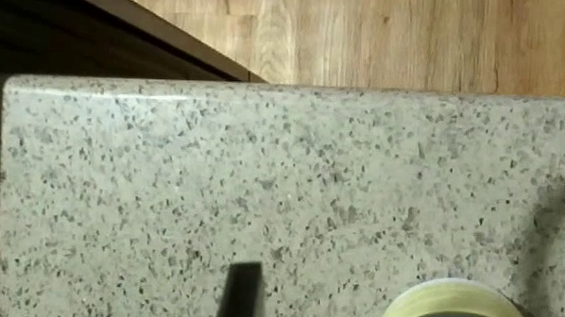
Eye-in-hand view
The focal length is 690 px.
Which is farther from the spot the photo was taken from, the spot at (392, 74) or the spot at (532, 208)?
Answer:
The spot at (392, 74).
Need depth of the counter near (171, 194) from the camera. [centimeters] Round it.
Answer:
About 39 cm.
Camera distance of the spot at (472, 112)? [centimeters] Round it.
Answer:
About 36 cm.
The spot at (108, 171) or the spot at (520, 21), farther from camera?
Answer:
The spot at (520, 21).
Can you tell if the spot at (360, 25) is closer to the camera than the spot at (149, 56)? Answer yes or no.
Answer:
No.
